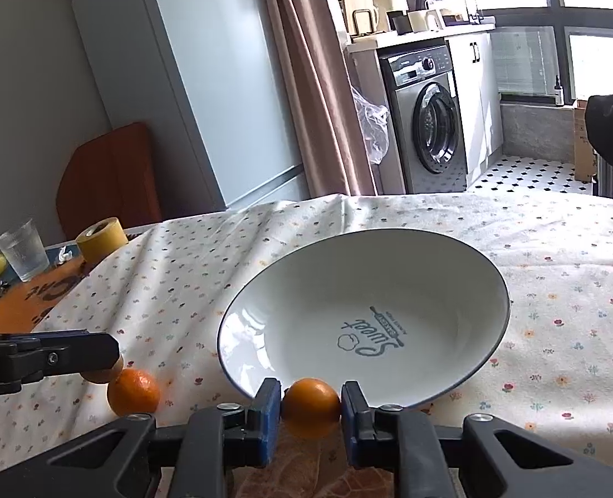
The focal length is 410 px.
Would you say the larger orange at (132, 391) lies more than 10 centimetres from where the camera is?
Yes
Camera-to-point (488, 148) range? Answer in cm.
Approximately 235.4 centimetres
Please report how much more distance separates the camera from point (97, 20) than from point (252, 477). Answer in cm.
Approximately 86.7 centimetres
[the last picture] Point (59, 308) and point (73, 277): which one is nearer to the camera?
Point (59, 308)
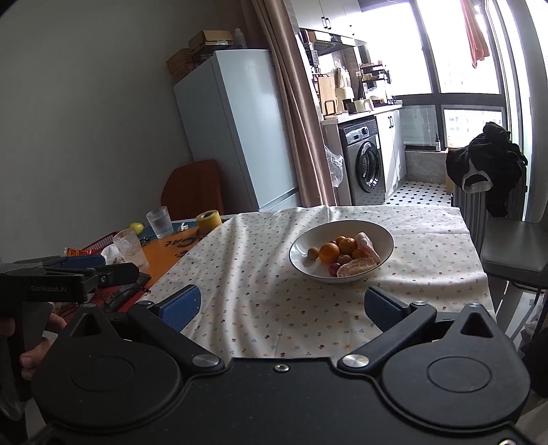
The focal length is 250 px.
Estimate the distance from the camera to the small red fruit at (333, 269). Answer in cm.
Approximately 45.3 centimetres
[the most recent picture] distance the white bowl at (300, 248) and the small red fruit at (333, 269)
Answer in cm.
Approximately 10.8 centimetres
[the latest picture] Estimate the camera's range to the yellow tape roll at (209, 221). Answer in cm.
Approximately 80.0 centimetres
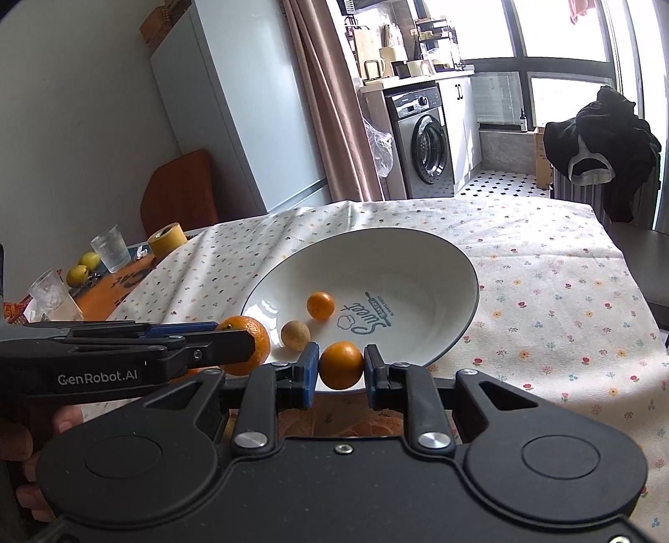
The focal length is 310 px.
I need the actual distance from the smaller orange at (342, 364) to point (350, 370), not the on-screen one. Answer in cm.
Approximately 0.4 centimetres
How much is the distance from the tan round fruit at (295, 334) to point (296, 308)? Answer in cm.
Approximately 5.7 centimetres
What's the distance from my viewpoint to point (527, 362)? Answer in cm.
Approximately 19.6 centimetres
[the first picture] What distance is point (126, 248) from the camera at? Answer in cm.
Approximately 58.8 centimetres
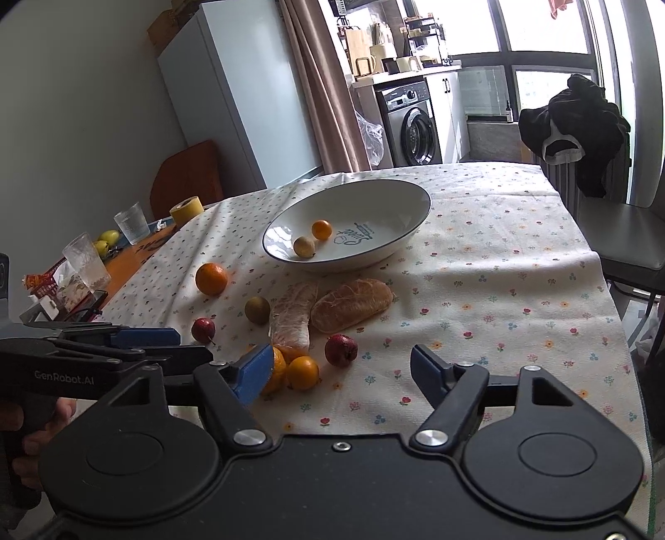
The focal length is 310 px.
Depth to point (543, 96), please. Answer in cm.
Approximately 190.1 centimetres
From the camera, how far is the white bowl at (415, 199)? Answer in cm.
Approximately 37.1 centimetres
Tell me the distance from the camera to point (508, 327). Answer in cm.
Approximately 21.6 centimetres
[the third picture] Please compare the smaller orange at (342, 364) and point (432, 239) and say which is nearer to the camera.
The smaller orange at (342, 364)
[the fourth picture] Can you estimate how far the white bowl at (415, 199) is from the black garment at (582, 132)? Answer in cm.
Approximately 92.0 centimetres
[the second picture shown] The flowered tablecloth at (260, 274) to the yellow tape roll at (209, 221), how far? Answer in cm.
Approximately 34.7 centimetres
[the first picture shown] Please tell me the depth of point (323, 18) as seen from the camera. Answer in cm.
Approximately 118.1 centimetres
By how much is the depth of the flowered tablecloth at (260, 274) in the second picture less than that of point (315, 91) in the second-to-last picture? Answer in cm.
54.5 centimetres
